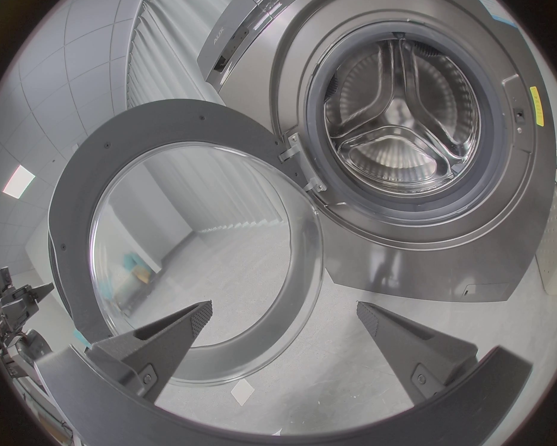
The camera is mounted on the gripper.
- How far into the scene is point (346, 137), counting from the camera? Report lengths in cm. No need to be exact. Write numbers in words.
- Forty-six centimetres.
- How far into the scene is point (258, 192), counting from the camera? Report lengths in cm. No need to be exact. Write numbers in words.
- One hundred twenty-six centimetres.
- How far into the scene is point (350, 94), counting from the camera? Report lengths in cm. No need to be exact. Write numbers in words.
- Thirty-six centimetres.
